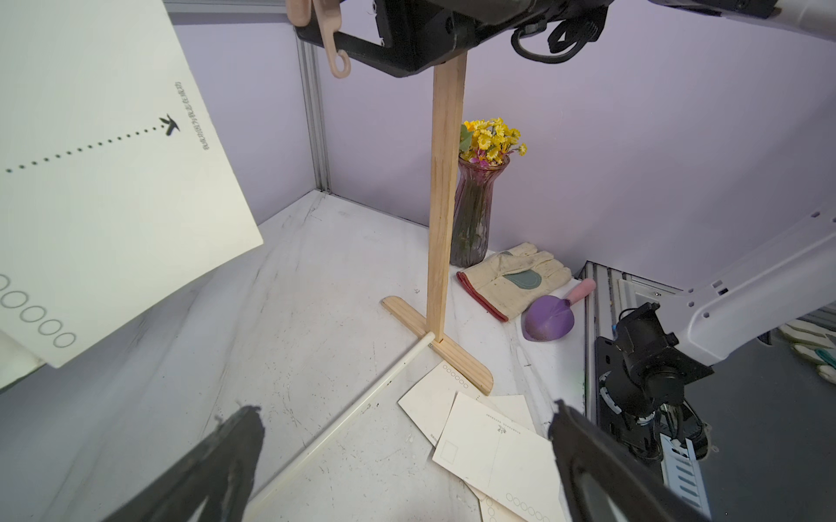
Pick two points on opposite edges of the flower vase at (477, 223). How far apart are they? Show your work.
True size ≈ 19.6 cm
Edge pixels: (474, 264), (483, 166)
Apparent size = √((483 - 474)² + (264 - 166)²) = 98 px
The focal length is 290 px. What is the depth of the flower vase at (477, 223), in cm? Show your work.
Depth = focal length · true size / apparent size = 290 · 19.6 / 98 = 58.0 cm
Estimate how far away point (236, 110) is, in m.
0.57
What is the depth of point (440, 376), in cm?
44.0
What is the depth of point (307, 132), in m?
0.77
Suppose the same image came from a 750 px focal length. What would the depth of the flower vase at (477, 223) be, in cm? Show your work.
Depth = focal length · true size / apparent size = 750 · 19.6 / 98 = 150.0 cm
